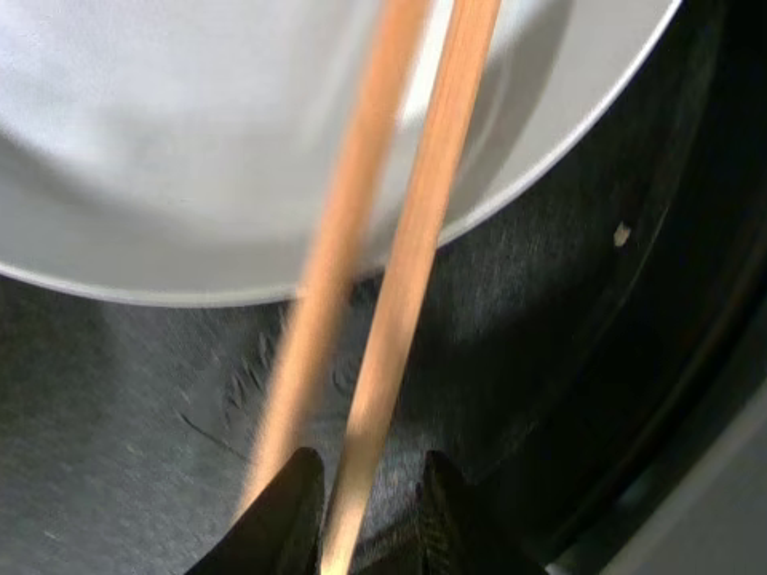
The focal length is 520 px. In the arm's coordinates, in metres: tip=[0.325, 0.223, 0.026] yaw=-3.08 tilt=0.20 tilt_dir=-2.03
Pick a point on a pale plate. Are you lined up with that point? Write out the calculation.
Pale plate: pixel (101, 144)
Going straight down, the gripper lands at: (353, 389)
Offset right in the image ≈ -0.056 m
Offset up in the image ≈ 0.059 m
Image right, in the arm's axes = (cos(yaw), sin(yaw)) = (cos(-3.08), sin(-3.08)) = (-0.998, -0.062)
Image up, in the arm's axes = (-sin(yaw), cos(yaw)) = (0.062, -0.998)
Move = offset right × image right + offset up × image up = -0.056 × (-0.998, -0.062) + 0.059 × (0.062, -0.998) = (0.060, -0.055) m
Target = tip + move = (0.325, 0.223) + (0.060, -0.055) = (0.385, 0.168) m
Distance to move = √(0.060² + (-0.055)²) = 0.081 m
Lined up (within 0.02 m)? 0.081 ≥ 0.02, so no
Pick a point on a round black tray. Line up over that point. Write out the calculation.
Round black tray: pixel (101, 417)
Going straight down, the gripper lands at: (353, 389)
Offset right in the image ≈ -0.063 m
Offset up in the image ≈ -0.007 m
Image right, in the arm's axes = (cos(yaw), sin(yaw)) = (cos(-3.08), sin(-3.08)) = (-0.998, -0.062)
Image up, in the arm's axes = (-sin(yaw), cos(yaw)) = (0.062, -0.998)
Move = offset right × image right + offset up × image up = -0.063 × (-0.998, -0.062) + (-0.007) × (0.062, -0.998) = (0.062, 0.011) m
Target = tip + move = (0.325, 0.223) + (0.062, 0.011) = (0.387, 0.234) m
Distance to move = √(0.062² + 0.011²) = 0.063 m
Lined up before the move (within 0.02 m)? 0.063 ≥ 0.02, so no
